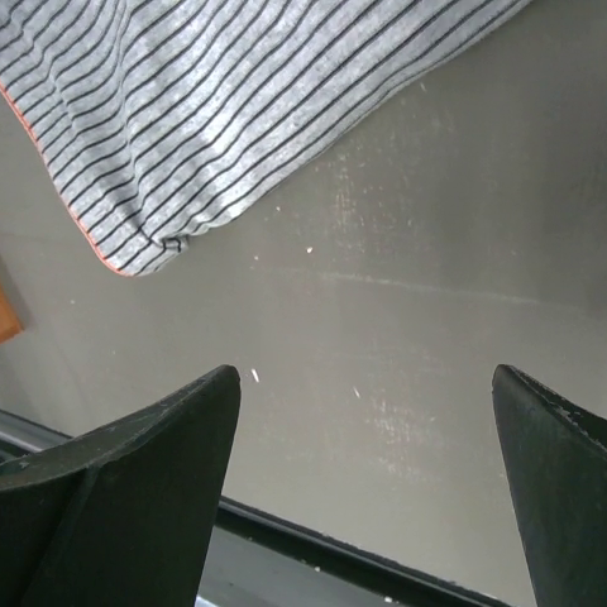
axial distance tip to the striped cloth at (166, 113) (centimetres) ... 9.3
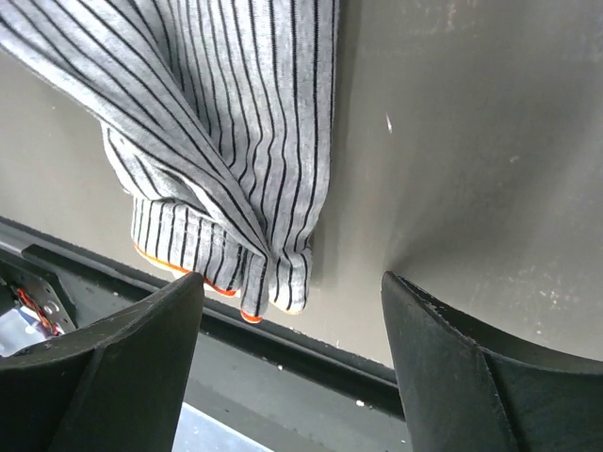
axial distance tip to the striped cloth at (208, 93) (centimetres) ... 4.1
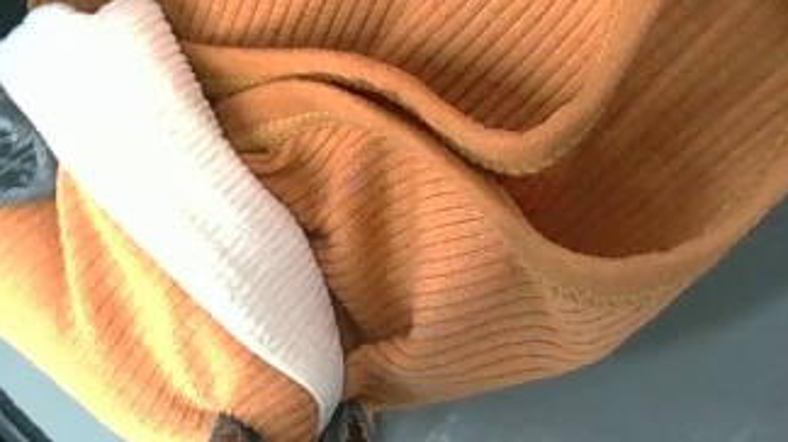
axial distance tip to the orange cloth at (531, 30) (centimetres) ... 1.0
